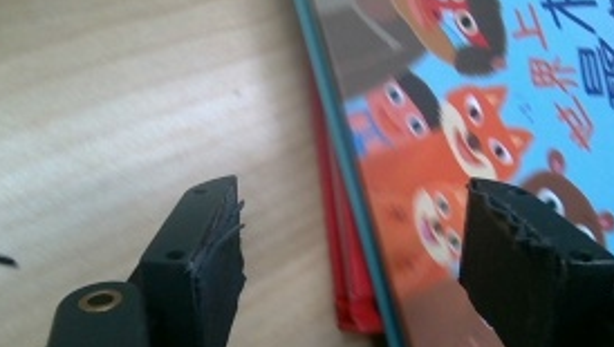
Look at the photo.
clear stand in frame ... No.
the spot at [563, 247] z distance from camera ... 0.07 meters.
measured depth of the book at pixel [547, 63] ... 0.16 meters.
